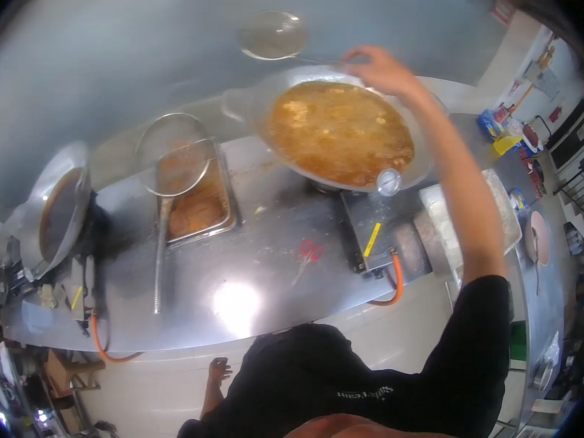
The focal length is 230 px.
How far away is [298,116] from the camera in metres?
0.56

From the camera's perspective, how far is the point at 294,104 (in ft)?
1.91

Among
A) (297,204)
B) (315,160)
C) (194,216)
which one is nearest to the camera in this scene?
(315,160)

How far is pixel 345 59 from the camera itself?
0.29m

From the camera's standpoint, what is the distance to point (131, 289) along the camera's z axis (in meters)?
0.60

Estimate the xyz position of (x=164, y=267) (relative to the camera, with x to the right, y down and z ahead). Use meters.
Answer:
(-0.411, 0.158, 0.633)

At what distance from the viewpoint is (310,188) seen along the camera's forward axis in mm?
762

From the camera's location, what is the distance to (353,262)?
2.246 feet

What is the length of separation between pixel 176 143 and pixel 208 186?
237 mm

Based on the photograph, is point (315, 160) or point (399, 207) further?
point (399, 207)

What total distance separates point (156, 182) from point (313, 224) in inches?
22.93

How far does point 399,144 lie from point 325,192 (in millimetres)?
303

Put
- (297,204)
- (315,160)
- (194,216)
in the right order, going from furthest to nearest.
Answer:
(297,204), (194,216), (315,160)

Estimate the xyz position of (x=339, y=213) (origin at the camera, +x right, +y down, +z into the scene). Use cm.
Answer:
(15.5, -2.0, 73.0)

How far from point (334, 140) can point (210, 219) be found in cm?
42.2

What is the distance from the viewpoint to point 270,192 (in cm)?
74.7

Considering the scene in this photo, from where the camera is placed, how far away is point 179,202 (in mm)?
666

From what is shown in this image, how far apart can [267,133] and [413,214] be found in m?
0.54

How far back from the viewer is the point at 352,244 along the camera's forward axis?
700 mm

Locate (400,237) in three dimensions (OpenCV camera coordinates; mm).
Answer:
(387, 64, 729)

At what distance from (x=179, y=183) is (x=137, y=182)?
0.774ft

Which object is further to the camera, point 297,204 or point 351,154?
point 297,204

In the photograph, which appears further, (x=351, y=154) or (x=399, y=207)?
(x=399, y=207)
